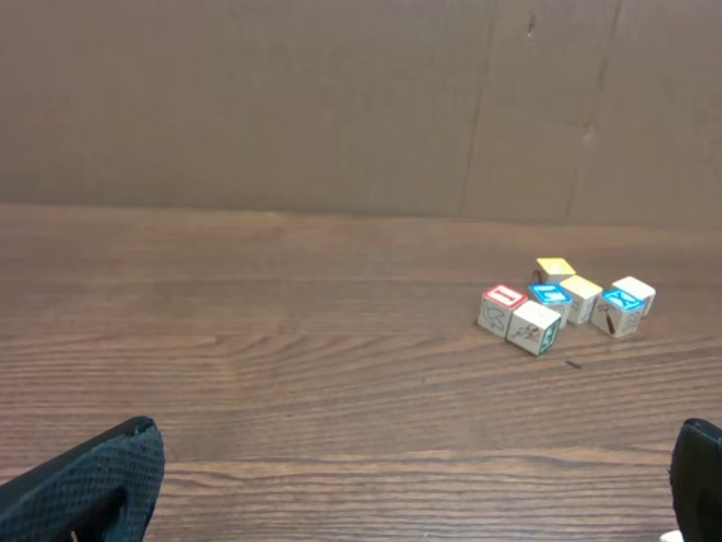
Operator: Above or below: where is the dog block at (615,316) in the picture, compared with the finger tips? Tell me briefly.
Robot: In the picture, the dog block at (615,316) is above the finger tips.
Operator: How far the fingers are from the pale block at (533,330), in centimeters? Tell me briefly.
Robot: 31.5 cm from the fingertips.
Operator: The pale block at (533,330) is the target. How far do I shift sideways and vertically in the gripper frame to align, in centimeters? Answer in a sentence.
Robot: To center the pale block at (533,330) on the tool axis, the gripper moves 10.0 cm to the right and 14.3 cm down.
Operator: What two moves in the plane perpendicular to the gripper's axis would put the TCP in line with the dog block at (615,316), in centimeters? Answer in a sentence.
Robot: The in-plane displacement from the gripper axis to the dog block at (615,316) amounts to 18.2 cm to the right and 15.2 cm down.
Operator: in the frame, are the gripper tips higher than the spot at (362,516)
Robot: Yes.
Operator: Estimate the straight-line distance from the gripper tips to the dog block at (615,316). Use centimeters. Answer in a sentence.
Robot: The fingertips are 38.1 cm from the dog block at (615,316).
